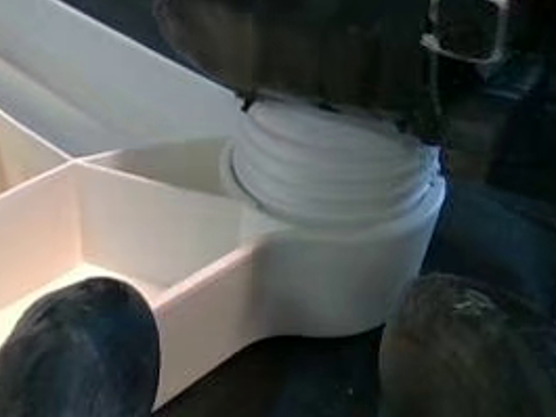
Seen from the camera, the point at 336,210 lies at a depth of 19.2cm.
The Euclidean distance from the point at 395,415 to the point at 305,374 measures 10.4cm.
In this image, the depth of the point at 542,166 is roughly 15.7cm.
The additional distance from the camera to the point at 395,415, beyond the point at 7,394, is 3.1cm.
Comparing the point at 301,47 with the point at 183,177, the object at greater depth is the point at 183,177.
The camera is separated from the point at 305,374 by 20.2cm.
